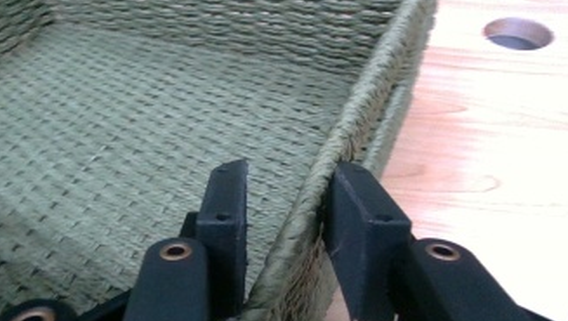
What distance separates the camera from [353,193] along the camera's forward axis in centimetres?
8.5

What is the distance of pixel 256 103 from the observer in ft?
0.931

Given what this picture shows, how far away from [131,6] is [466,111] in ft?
0.951

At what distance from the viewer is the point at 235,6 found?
11.70 inches

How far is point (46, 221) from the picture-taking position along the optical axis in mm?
221

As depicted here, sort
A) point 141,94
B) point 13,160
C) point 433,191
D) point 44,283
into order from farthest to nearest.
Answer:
point 141,94 → point 13,160 → point 433,191 → point 44,283

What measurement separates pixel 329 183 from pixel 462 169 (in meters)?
0.171

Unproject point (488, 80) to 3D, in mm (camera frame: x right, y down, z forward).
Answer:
(149, -58, 293)

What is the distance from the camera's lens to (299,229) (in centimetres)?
8.8

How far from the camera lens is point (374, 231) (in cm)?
7.5

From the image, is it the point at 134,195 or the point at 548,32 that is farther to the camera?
the point at 548,32

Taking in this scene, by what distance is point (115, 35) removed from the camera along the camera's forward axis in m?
0.359

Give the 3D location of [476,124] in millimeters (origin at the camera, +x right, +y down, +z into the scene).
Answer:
(127, -24, 264)

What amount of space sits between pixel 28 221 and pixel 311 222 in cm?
21.1

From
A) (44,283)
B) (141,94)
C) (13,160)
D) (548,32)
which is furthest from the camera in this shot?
(548,32)

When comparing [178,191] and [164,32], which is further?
[164,32]

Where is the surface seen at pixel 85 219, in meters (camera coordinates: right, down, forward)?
(-0.121, 0.036, 0.220)

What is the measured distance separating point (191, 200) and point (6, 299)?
0.113 m

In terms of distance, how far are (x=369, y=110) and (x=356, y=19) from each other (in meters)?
0.161

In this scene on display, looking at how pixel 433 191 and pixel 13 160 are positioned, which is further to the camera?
pixel 13 160

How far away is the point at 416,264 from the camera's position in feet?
0.227

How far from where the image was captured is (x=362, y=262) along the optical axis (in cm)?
7.7

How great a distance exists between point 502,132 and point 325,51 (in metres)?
0.132
